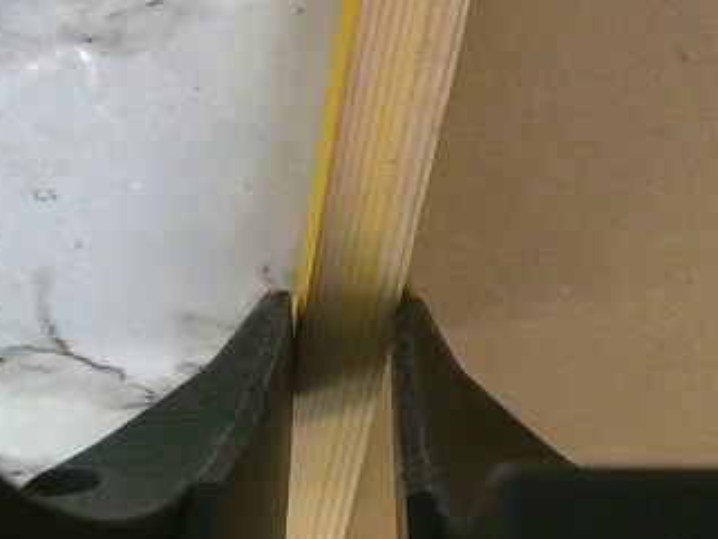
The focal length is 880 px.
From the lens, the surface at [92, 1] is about 12.8 centimetres away.
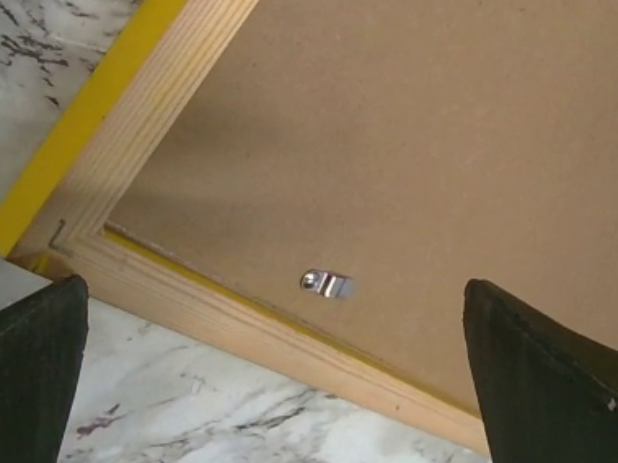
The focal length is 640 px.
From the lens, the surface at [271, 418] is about 24.3 centimetres away.
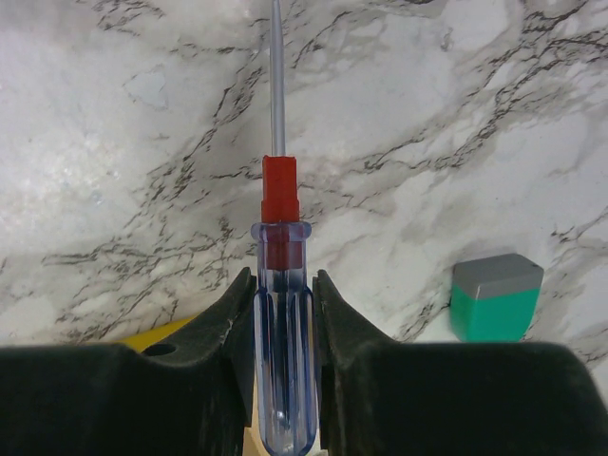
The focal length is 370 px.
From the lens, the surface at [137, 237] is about 16.2 centimetres away.
